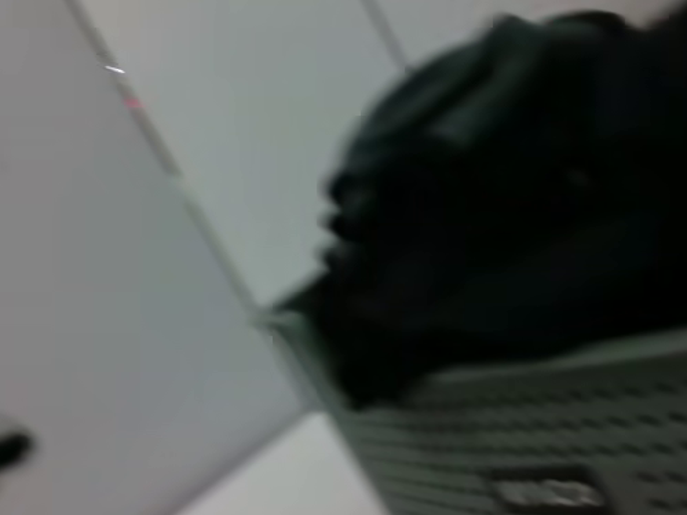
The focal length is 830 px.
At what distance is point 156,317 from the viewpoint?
0.875 metres

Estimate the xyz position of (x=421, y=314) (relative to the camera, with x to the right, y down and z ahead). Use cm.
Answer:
(2.7, 1.9, 28.3)

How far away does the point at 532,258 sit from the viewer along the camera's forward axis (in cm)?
27.6

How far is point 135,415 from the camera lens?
2.760ft

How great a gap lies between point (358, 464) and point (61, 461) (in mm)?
484

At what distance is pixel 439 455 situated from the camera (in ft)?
1.106

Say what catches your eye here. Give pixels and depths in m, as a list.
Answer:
- storage box (592, 492): 0.277 m

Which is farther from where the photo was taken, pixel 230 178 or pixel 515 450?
pixel 230 178

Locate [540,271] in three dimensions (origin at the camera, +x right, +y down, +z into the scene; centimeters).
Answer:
(6.1, 0.5, 26.1)

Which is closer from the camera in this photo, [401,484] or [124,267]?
[401,484]

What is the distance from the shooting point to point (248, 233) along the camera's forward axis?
874mm

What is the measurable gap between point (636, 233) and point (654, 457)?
6.6cm

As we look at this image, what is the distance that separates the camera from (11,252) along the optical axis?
81.1 centimetres

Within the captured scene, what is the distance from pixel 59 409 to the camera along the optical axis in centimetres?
80.3

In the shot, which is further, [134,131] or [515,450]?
[134,131]

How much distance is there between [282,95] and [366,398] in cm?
49.5

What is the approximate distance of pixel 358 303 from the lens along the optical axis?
0.318 meters

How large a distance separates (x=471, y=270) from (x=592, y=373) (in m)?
0.065
